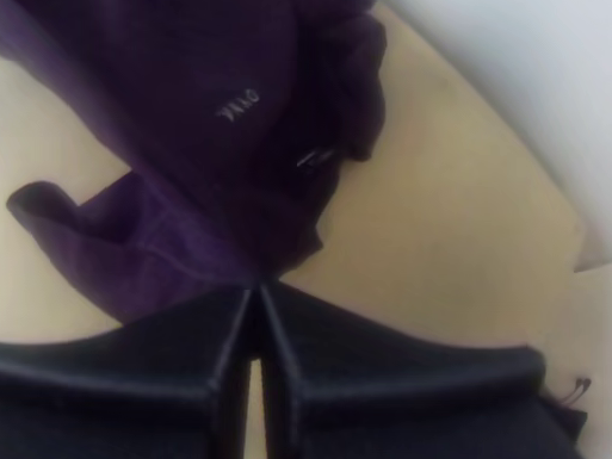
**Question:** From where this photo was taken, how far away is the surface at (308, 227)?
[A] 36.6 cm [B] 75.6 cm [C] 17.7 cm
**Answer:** A

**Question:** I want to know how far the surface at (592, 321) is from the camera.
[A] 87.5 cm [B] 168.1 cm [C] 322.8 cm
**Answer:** A

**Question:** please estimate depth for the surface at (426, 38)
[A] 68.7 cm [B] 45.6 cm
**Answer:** A

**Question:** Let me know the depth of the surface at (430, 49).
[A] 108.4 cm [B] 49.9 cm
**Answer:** B

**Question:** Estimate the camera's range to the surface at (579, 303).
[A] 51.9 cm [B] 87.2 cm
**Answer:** B

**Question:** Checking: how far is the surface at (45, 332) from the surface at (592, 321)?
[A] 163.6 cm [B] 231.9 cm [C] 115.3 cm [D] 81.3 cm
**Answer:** C

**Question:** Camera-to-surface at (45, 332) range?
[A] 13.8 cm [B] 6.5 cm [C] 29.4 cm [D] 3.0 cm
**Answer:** C

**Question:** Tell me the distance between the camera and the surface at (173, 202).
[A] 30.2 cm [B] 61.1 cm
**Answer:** A

